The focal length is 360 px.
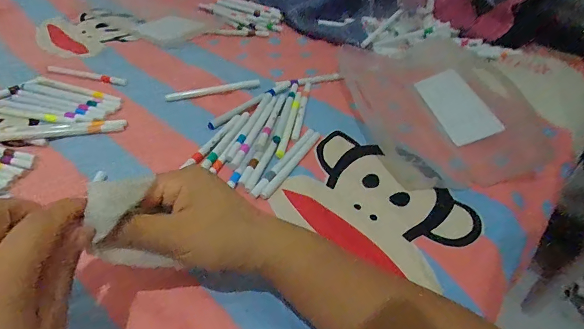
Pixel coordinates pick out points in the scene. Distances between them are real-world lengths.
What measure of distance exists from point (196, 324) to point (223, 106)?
0.283 meters

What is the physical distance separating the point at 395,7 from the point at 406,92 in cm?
21.0

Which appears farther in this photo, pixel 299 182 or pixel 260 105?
pixel 260 105

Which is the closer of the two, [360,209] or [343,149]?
[360,209]

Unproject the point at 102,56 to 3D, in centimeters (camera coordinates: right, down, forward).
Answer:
(-30.1, -17.2, 58.0)

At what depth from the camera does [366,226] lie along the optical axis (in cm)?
35.5

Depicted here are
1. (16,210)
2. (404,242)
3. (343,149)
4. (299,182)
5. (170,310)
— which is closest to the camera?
(16,210)

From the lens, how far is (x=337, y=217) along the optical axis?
0.359m

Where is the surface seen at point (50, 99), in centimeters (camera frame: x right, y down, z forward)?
(-31.0, -8.3, 46.9)

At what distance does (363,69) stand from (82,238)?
0.461m

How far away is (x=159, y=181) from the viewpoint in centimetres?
24.4

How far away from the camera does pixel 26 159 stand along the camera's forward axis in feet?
1.293

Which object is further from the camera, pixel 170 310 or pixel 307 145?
pixel 307 145

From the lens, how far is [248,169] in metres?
0.392

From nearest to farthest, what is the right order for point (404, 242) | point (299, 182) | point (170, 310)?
1. point (170, 310)
2. point (404, 242)
3. point (299, 182)

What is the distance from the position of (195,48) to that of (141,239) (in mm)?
425

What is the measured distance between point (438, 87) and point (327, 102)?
6.13 inches

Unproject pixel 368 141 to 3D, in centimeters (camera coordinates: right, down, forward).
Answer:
(9.0, -2.8, 43.4)

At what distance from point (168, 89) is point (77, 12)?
0.355 m

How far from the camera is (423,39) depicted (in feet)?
2.001

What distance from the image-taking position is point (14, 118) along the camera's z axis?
444mm

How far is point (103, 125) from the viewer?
44.3 cm

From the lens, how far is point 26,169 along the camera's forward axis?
0.382 m
